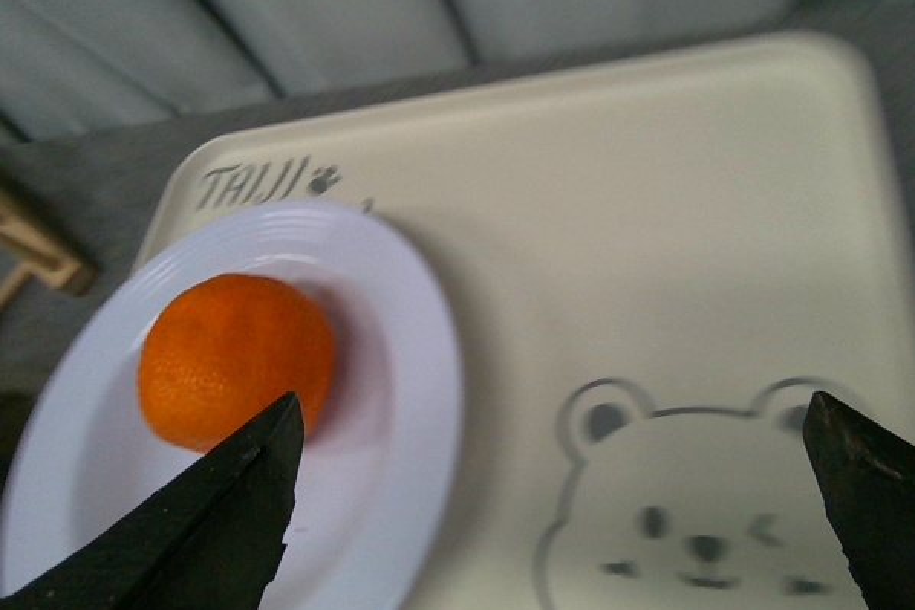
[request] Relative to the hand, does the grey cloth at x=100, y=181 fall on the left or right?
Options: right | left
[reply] left
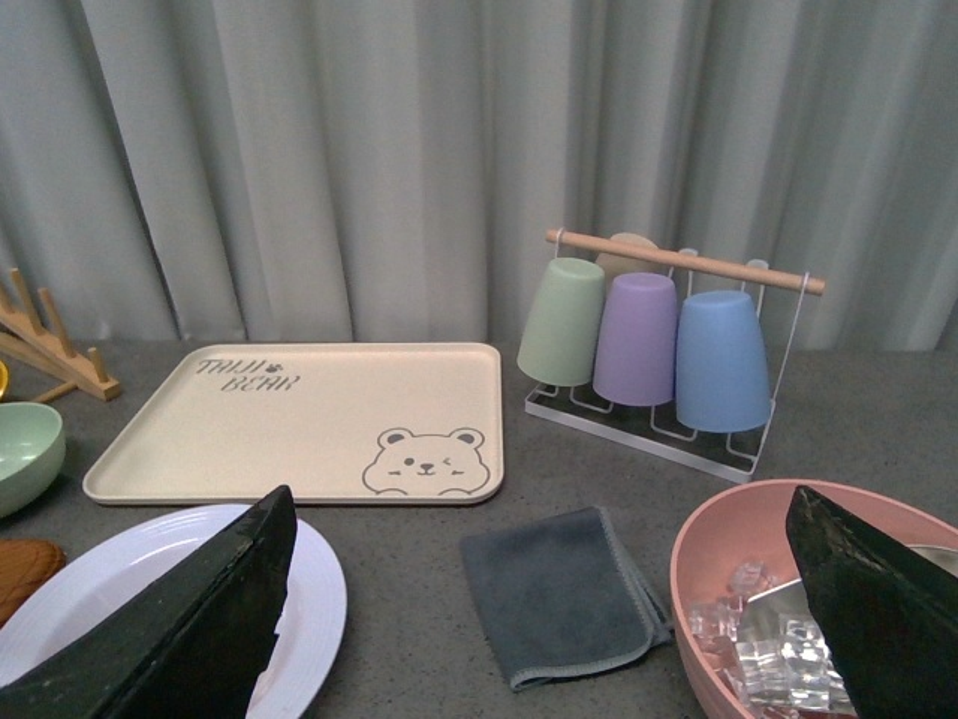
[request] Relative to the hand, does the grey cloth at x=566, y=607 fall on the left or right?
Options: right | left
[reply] right
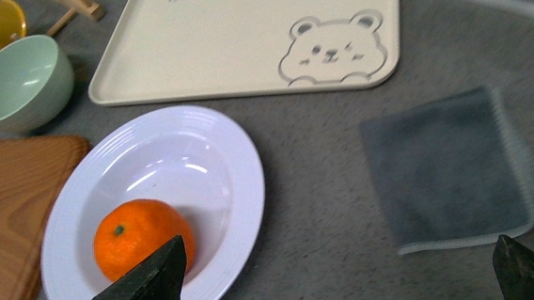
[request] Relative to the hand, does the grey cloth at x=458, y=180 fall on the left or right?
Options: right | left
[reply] right
